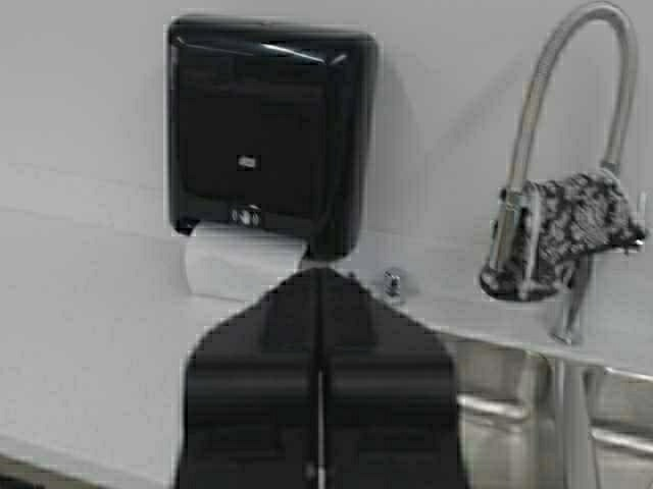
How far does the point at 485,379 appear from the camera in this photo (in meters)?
1.059

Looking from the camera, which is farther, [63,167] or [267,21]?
[63,167]

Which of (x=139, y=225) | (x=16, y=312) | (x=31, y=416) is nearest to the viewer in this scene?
(x=31, y=416)

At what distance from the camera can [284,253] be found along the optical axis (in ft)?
3.324

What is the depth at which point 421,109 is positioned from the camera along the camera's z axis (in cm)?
105.3

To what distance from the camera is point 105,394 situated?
837 millimetres

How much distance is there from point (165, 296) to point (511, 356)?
21.53 inches

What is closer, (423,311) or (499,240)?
(499,240)

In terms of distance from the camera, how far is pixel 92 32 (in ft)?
3.789

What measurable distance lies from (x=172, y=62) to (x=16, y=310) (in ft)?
1.418

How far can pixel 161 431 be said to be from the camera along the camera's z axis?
30.78 inches

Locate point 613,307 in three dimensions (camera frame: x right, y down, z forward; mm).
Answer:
(453, 69, 1072)

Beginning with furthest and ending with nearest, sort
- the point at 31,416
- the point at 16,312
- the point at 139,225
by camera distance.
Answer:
1. the point at 139,225
2. the point at 16,312
3. the point at 31,416

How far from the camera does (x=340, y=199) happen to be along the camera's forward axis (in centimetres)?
98.4

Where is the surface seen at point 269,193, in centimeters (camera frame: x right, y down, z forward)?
(-8.4, -10.3, 98.2)

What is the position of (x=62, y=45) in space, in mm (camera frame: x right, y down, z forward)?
(-464, -383, 1183)

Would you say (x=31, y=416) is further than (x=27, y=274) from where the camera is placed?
No

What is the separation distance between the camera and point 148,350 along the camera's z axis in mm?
930

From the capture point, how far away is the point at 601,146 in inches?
39.20

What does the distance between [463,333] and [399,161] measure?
0.294 meters

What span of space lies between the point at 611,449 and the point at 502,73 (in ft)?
1.927

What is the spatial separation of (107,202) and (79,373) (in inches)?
19.38

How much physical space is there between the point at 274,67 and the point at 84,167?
1.737 ft
